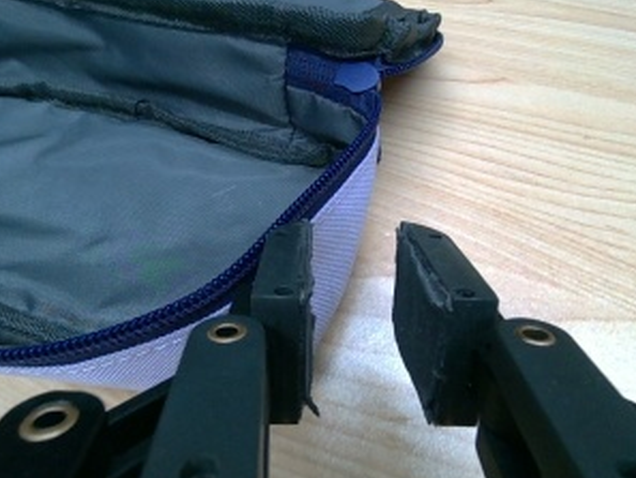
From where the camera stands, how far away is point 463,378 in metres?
0.076

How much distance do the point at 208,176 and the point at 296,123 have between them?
0.036 meters

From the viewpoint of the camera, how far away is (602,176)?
166 mm

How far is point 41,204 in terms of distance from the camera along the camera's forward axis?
159mm

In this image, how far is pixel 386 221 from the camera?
0.159 meters

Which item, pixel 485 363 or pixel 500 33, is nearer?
pixel 485 363

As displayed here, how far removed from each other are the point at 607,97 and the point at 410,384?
0.486 feet

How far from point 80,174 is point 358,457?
0.437ft

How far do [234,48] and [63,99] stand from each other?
3.33 inches

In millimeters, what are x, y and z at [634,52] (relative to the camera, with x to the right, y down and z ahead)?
(140, -82, 205)

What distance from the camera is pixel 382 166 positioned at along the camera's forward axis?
0.173 meters

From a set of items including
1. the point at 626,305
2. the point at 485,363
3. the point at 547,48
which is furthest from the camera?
the point at 547,48

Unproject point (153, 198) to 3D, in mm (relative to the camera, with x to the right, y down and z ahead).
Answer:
(-56, -14, 159)

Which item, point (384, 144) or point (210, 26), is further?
point (384, 144)

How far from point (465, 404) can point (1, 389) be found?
0.416 ft

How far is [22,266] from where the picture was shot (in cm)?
14.0

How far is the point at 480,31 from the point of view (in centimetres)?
21.9

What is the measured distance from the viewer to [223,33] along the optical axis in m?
0.153

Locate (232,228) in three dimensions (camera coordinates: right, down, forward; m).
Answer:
(-0.027, -0.003, 0.146)

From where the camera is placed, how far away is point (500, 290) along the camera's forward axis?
14.2 cm

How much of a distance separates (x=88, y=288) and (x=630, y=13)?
0.262 metres

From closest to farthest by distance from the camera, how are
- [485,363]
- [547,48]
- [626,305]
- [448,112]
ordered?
1. [485,363]
2. [626,305]
3. [448,112]
4. [547,48]

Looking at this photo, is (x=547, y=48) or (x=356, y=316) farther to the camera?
(x=547, y=48)
